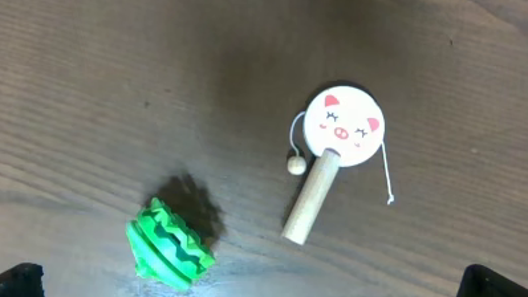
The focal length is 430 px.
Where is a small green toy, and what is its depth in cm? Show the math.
Pixel: (175, 260)
Edge pixels: (134, 220), (194, 280)
Apparent span = sqrt((194 - 134)^2 + (280 - 220)^2) = 85 px
Actual span: about 4.6 cm
Depth = focal length * actual span / apparent span = 430 * 4.6 / 85 = 23.3 cm
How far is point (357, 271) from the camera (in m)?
0.271
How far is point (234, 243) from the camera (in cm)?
27.3
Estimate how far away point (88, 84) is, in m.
0.282
